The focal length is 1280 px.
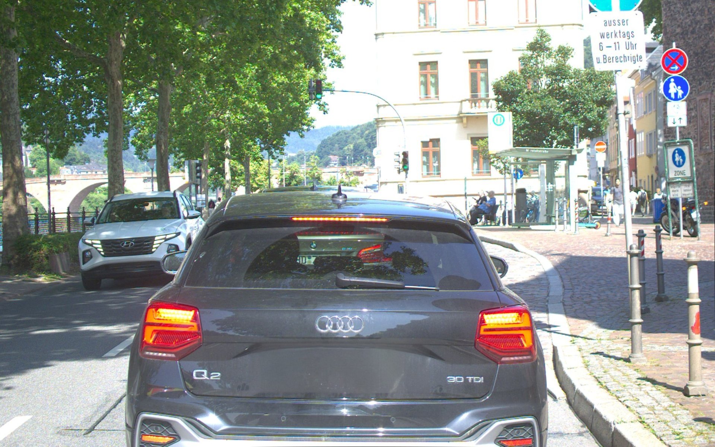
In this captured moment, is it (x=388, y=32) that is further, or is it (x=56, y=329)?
(x=388, y=32)

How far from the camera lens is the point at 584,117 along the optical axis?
42.9m

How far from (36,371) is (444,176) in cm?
5845

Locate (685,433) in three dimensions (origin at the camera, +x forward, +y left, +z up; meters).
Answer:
(7.14, -1.85, -1.19)

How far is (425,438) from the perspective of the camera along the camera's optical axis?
4.87 metres

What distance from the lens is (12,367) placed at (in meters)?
11.6

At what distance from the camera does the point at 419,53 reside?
6897cm

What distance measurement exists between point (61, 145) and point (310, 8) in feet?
49.9

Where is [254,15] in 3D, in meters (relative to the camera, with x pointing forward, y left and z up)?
(37.04, 2.93, 5.85)

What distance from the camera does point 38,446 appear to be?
7637mm

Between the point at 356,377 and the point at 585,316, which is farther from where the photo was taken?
the point at 585,316

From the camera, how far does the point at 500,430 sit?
4.88 meters

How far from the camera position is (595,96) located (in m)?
42.7

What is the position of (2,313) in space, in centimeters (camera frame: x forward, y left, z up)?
(1829, 505, -134)

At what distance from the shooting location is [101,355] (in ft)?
39.3

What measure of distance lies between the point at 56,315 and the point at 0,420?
850cm

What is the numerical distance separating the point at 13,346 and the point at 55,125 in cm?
3923

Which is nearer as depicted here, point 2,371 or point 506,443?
point 506,443

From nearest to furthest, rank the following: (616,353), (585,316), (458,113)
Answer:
1. (616,353)
2. (585,316)
3. (458,113)

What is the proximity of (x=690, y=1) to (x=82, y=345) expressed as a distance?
45.0 metres

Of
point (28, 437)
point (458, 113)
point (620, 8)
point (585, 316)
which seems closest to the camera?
point (28, 437)

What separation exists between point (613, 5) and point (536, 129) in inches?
1275

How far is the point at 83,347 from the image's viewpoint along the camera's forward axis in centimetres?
1278
